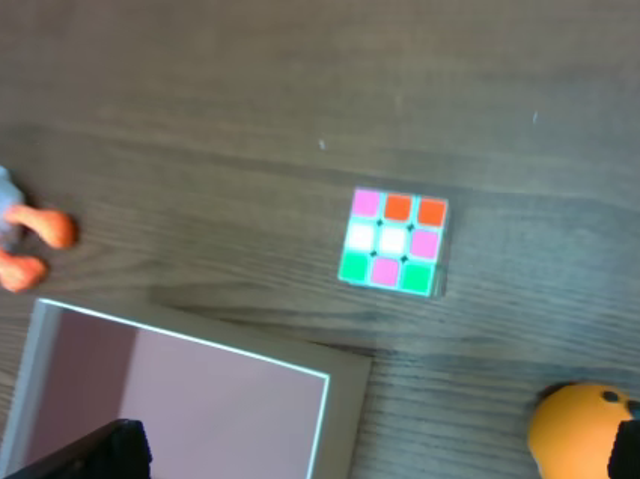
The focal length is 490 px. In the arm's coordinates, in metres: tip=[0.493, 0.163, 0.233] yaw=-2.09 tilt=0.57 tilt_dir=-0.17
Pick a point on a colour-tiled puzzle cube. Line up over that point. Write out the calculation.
Colour-tiled puzzle cube: pixel (398, 220)
Going straight down, the gripper lands at: (449, 358)
Gap right in the picture ≈ -0.025 m
Gap up in the picture ≈ 0.081 m
Picture right, in the arm's axes = (cos(yaw), sin(yaw)) = (cos(-2.09), sin(-2.09)) = (-0.496, -0.868)
Picture up, in the arm's axes = (-sin(yaw), cos(yaw)) = (0.868, -0.496)
Move = gap right · picture right + gap up · picture up = -0.025 · (-0.496, -0.868) + 0.081 · (0.868, -0.496) = (0.083, -0.018) m
New position = tip + move = (0.493, 0.163) + (0.083, -0.018) = (0.576, 0.145) m
Distance to move = √(0.083² + (-0.018)²) = 0.085 m
Lined up to begin with (within 0.02 m)? 0.085 ≥ 0.02, so no
